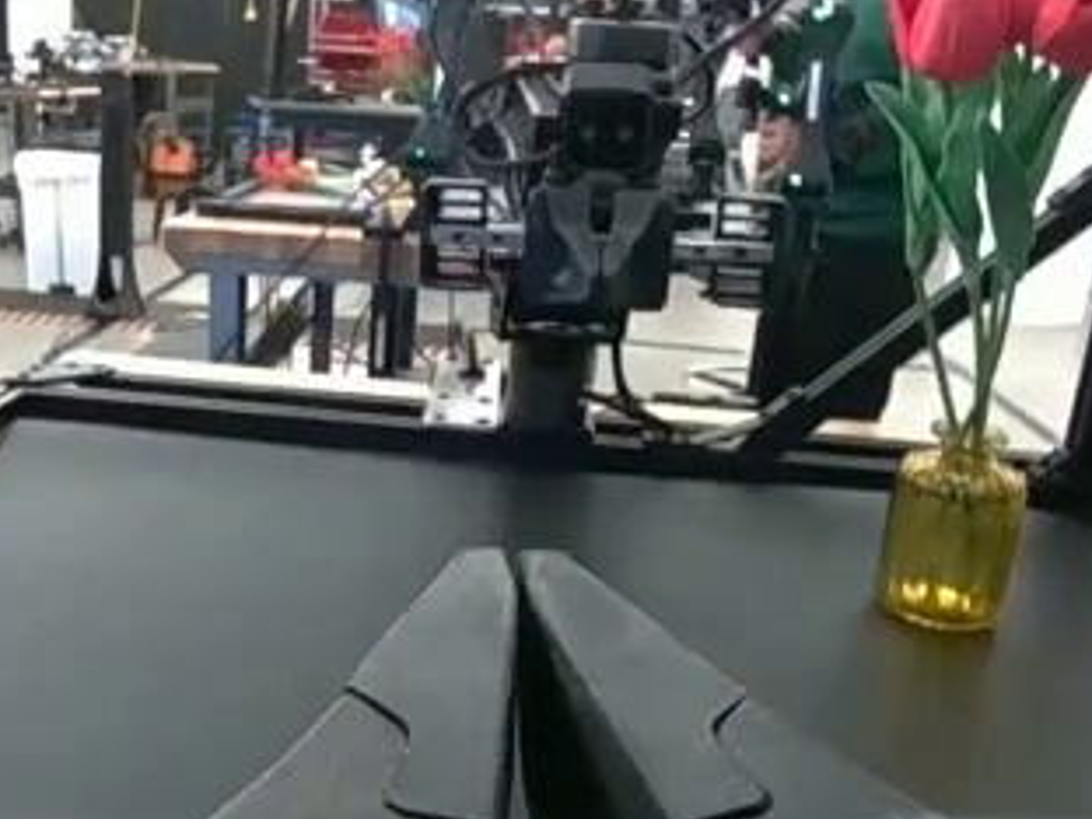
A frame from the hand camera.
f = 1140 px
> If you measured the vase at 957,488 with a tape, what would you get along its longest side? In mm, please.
98
